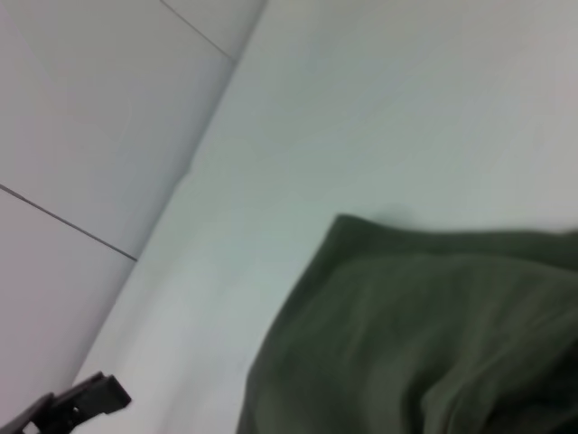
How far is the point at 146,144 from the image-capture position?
878 mm

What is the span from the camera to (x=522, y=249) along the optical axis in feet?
1.00

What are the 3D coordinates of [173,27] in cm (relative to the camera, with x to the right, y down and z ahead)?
(-19.8, -31.7, 91.1)

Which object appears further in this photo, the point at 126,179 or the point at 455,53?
the point at 126,179

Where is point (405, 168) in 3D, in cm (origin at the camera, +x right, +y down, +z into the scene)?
(8.7, -4.0, 43.1)

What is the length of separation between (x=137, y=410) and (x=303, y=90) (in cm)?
41.1

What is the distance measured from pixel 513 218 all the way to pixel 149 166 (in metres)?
0.67

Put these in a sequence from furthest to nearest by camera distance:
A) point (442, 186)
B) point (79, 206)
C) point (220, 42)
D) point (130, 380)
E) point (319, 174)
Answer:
point (220, 42), point (79, 206), point (130, 380), point (319, 174), point (442, 186)

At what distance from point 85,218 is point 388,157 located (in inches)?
20.99

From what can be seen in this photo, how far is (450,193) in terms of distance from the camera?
37.8cm

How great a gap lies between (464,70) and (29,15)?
63.3cm

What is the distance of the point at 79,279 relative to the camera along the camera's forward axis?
81.1cm

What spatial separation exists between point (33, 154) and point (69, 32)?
18.9 cm

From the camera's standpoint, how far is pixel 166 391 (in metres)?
0.55

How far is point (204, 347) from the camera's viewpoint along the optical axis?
537 mm

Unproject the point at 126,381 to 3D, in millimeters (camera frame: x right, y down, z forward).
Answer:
(-194, 187, 640)

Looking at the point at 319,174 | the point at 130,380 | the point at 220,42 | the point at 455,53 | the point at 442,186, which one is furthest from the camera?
the point at 220,42

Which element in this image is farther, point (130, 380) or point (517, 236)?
point (130, 380)

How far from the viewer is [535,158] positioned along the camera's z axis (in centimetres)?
33.6

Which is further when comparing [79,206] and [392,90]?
[79,206]

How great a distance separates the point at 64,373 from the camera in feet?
2.59

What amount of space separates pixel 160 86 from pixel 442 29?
0.53 m

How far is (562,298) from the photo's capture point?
0.839ft
